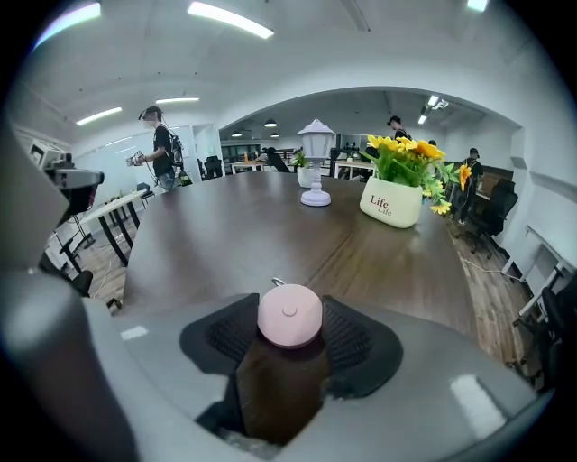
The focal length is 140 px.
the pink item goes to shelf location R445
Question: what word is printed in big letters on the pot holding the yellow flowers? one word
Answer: life

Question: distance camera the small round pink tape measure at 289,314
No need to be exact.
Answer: About 90 millimetres

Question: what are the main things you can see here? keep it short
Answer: table, white lantern, potted flowers, pink object, people, chairs

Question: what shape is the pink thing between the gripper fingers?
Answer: round, like a disc

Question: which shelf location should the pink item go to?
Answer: R445

